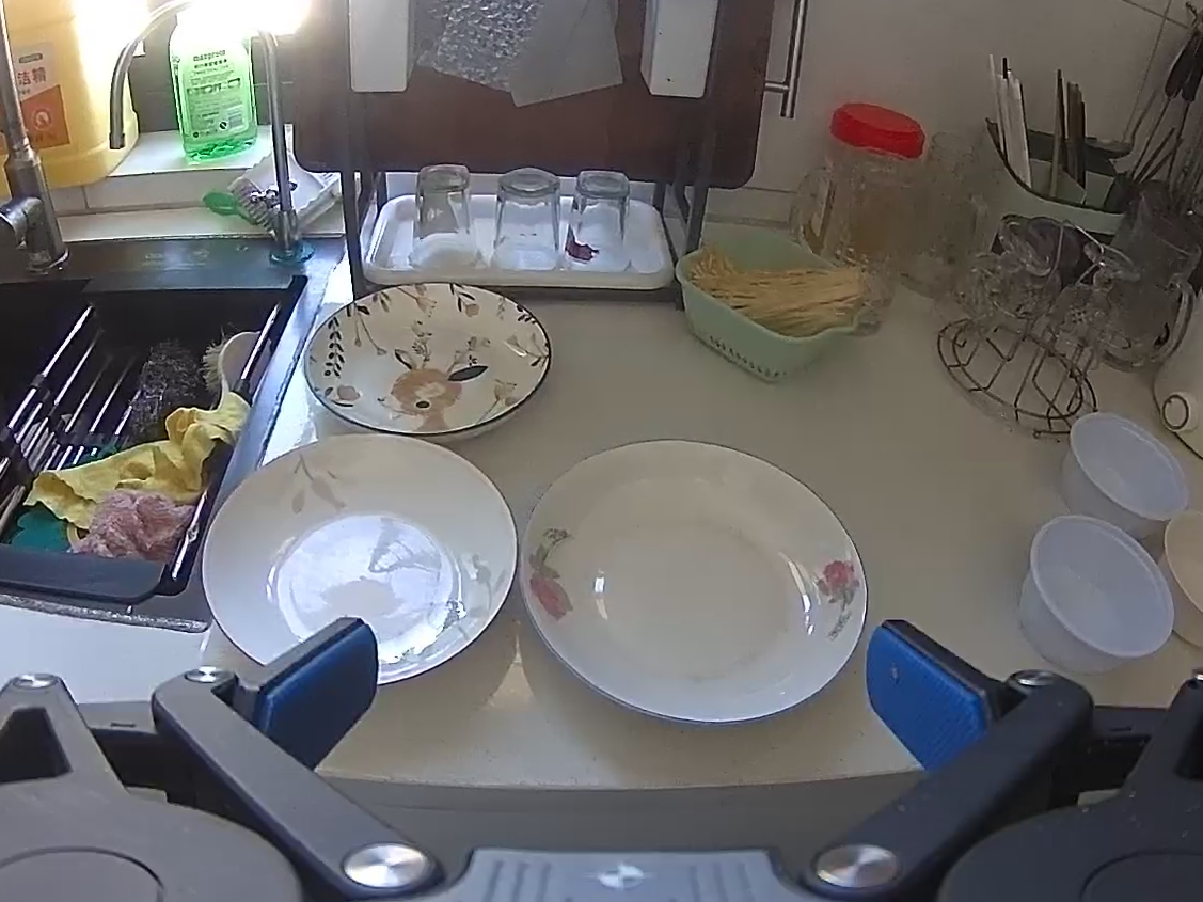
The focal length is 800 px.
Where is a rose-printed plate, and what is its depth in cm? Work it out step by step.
Location: (696, 580)
Opposite edges: (519, 582), (866, 582)
Size in the image = 866 - 519 = 347 px
Physical size ~ 20.3 cm
Distance = focal length * physical size / size in the image = 800 * 20.3 / 347 = 46.8 cm
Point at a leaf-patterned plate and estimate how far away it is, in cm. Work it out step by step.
Location: (429, 361)
Opposite edges: (303, 360), (551, 360)
Size in the image = 551 - 303 = 248 px
Physical size ~ 18.9 cm
Distance = focal length * physical size / size in the image = 800 * 18.9 / 248 = 61.0 cm
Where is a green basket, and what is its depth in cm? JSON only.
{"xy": [776, 313], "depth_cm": 61.8}
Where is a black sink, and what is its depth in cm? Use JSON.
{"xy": [29, 404], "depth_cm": 55.8}
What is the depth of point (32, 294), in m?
0.661
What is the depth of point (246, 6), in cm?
66.2
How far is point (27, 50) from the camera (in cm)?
57.8
